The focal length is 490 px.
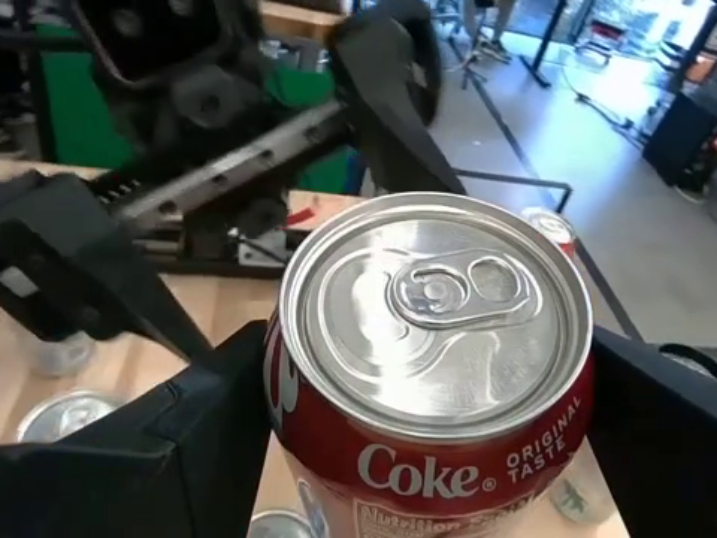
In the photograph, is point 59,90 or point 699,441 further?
point 59,90

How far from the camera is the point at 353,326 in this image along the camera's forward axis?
0.083 meters

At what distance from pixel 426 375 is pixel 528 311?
0.074 feet

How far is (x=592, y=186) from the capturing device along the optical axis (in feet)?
9.084

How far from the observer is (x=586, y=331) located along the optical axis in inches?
3.16

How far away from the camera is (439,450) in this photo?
73mm

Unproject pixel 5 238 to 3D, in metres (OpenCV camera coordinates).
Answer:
(-0.102, -0.009, 0.147)

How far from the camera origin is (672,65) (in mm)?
3733

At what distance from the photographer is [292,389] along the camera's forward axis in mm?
81

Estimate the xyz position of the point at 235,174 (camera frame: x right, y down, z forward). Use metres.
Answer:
(-0.046, -0.035, 0.184)

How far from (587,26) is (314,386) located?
4989 millimetres

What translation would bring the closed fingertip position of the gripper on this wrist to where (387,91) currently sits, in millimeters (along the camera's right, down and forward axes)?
(-8, -78, 57)

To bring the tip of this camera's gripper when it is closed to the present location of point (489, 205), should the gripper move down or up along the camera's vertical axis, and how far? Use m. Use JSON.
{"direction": "up", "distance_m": 0.030}

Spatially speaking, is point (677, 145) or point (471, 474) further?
point (677, 145)

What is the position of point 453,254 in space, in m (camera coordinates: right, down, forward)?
(0.018, -0.003, 0.092)

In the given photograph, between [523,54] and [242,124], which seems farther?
[523,54]

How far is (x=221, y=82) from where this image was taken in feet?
0.588

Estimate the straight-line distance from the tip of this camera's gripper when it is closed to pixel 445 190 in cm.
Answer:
5.2

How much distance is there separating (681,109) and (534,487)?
11.744 feet

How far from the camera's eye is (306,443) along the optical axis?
0.081 meters

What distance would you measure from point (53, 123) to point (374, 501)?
1639mm

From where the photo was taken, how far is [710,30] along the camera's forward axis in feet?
10.921

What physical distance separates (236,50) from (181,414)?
0.504 feet

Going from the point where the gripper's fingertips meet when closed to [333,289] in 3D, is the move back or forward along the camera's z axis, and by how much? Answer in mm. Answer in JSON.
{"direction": "back", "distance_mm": 21}

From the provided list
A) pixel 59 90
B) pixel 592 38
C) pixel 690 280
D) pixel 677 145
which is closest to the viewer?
pixel 59 90

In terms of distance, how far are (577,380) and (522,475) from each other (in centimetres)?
1.9

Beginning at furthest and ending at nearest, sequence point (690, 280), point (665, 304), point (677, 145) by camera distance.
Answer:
point (677, 145) → point (690, 280) → point (665, 304)
